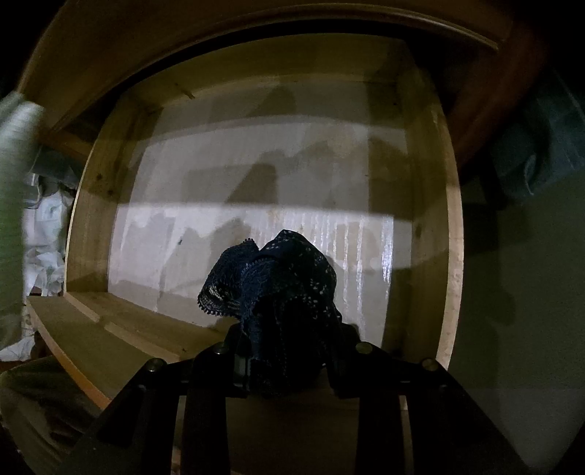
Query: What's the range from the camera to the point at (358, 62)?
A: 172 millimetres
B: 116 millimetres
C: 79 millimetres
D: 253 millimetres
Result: A
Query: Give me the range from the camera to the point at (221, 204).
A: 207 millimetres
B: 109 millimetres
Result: A
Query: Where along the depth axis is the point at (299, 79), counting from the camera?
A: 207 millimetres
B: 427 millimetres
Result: A
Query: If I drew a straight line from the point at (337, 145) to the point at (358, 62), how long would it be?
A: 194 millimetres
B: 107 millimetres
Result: B
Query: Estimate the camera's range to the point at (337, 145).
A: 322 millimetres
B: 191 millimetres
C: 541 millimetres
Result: B
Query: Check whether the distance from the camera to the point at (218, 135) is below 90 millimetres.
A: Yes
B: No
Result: B
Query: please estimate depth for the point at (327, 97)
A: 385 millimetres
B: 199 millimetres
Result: B
